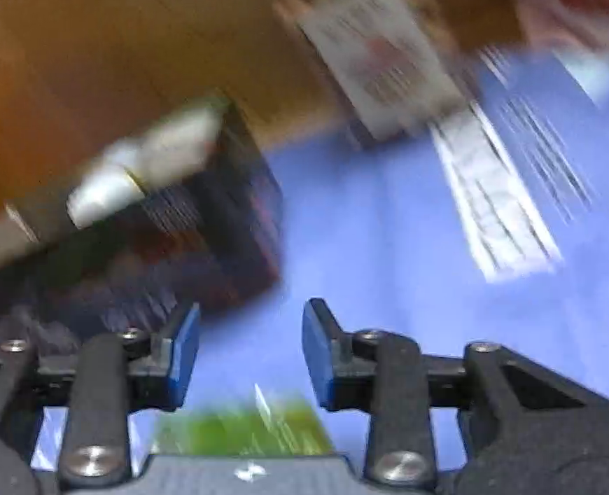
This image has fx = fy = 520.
3D dist the spot at pixel (398, 354) to the spot at pixel (145, 64)	15.6 inches
the spot at pixel (406, 452) compared to the spot at pixel (257, 199), nearer	The spot at pixel (406, 452)
3D dist the spot at pixel (406, 452) to the spot at pixel (416, 332)	5.4 inches
